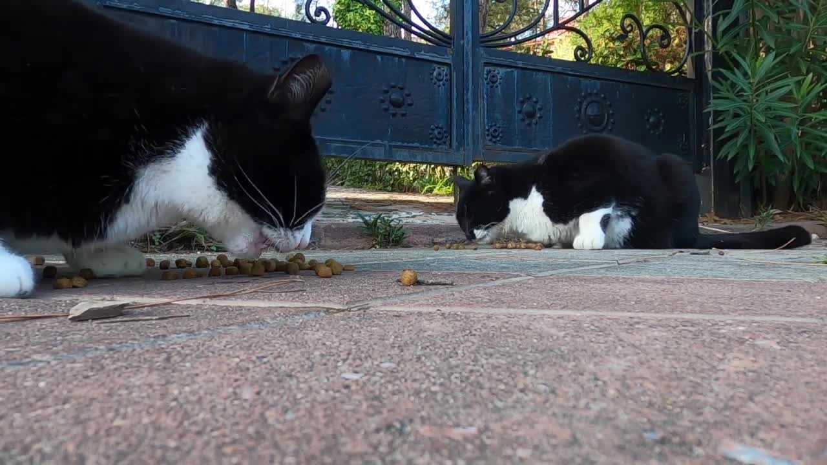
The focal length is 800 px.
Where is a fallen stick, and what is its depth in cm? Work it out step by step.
Pixel: (138, 318)
Endpoints: (95, 322), (189, 315)
Apparent span = √((189 - 95)² + (322 - 315)²) = 94 px
Physical span ≈ 6.0 cm
Depth = focal length × physical span / apparent span = 800 × 6.0 / 94 = 51.1 cm
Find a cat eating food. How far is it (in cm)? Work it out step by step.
Pixel: (598, 201)
Endpoints: (457, 186), (809, 233)
Apparent span = √((809 - 457)² + (233 - 186)²) = 355 px
Physical span ≈ 51.0 cm
Depth = focal length × physical span / apparent span = 800 × 51.0 / 355 = 114.9 cm
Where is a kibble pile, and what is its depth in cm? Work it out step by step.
Pixel: (210, 270)
Endpoints: (31, 262), (351, 265)
Apparent span = √((351 - 31)² + (265 - 262)²) = 320 px
Physical span ≈ 29.1 cm
Depth = focal length × physical span / apparent span = 800 × 29.1 / 320 = 72.8 cm
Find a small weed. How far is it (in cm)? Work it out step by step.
Pixel: (180, 239)
Endpoints: (138, 241), (222, 245)
Apparent span = √((222 - 138)² + (245 - 241)²) = 84 px
Physical span ≈ 11.5 cm
Depth = focal length × physical span / apparent span = 800 × 11.5 / 84 = 109.5 cm
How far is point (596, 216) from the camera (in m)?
1.126
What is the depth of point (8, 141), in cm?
59.8
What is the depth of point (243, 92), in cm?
65.8
